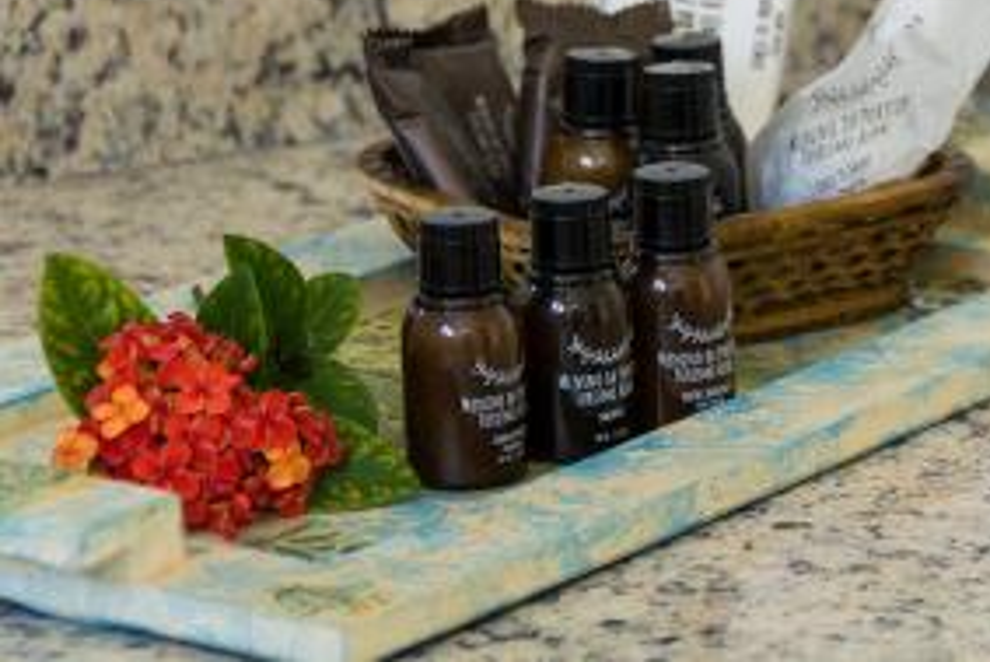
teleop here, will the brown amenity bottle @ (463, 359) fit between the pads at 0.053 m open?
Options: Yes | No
Yes
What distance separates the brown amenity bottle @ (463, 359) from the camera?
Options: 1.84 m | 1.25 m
1.25 m
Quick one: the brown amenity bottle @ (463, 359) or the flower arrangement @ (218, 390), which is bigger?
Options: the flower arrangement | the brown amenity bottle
the flower arrangement
